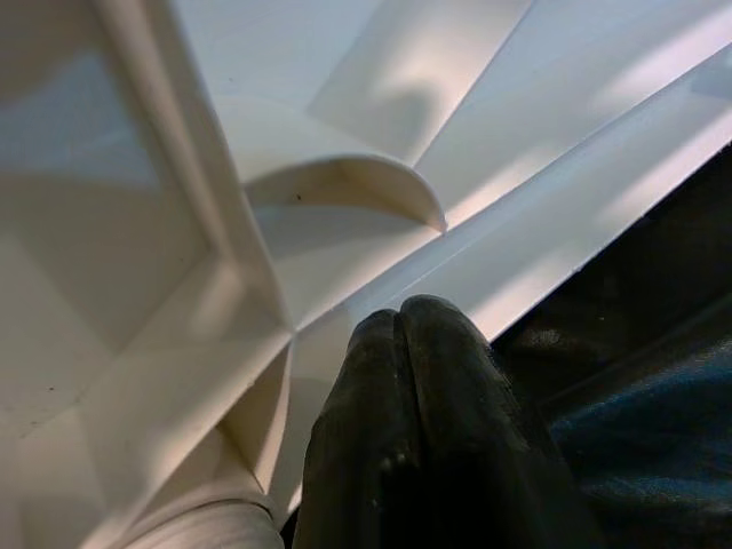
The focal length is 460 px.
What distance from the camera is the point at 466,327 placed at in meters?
0.08

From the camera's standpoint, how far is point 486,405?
0.06 metres

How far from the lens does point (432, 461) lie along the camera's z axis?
5.8cm

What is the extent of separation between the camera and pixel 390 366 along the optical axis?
0.224ft

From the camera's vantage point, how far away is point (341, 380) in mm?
70

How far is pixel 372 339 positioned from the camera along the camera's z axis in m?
0.08

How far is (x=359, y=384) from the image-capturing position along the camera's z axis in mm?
65

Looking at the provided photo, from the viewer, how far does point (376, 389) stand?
6.4cm

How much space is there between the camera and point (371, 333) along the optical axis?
0.257ft
